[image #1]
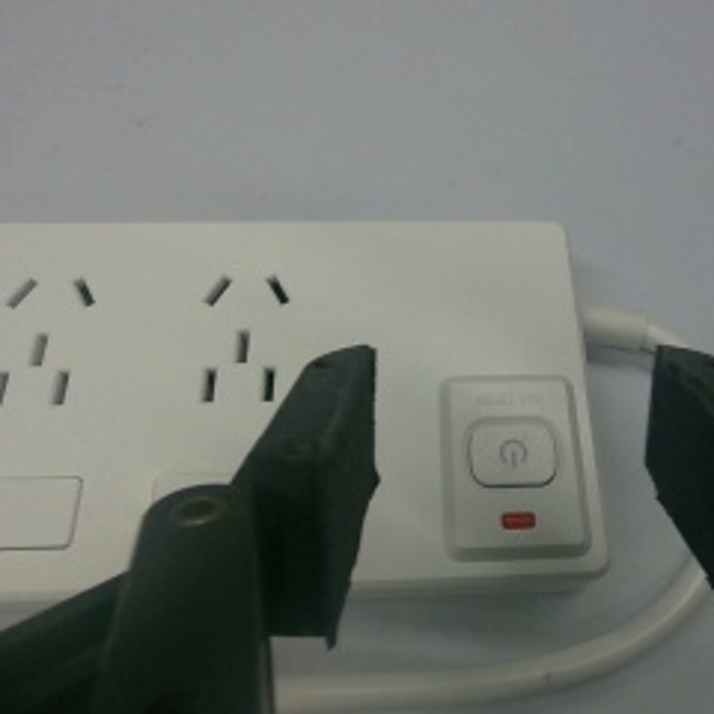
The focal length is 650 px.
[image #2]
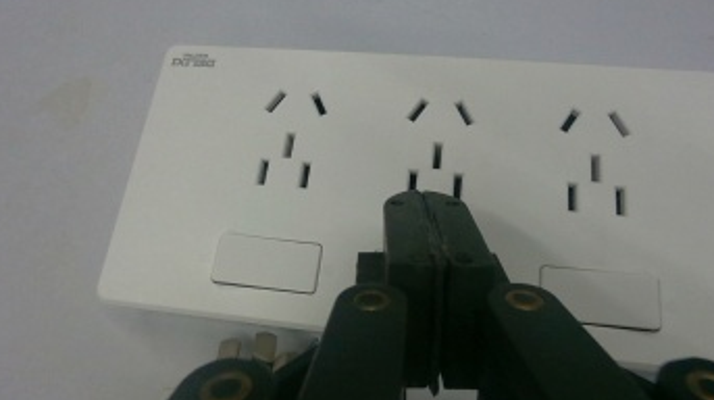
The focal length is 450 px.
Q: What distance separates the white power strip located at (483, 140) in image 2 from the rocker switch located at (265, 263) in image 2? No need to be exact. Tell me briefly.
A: Close to 3 inches.
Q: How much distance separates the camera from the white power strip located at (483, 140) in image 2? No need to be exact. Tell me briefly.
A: It's about 5 inches away.
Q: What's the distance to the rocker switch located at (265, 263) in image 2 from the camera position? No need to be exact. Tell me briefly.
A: Approximately 5 inches.
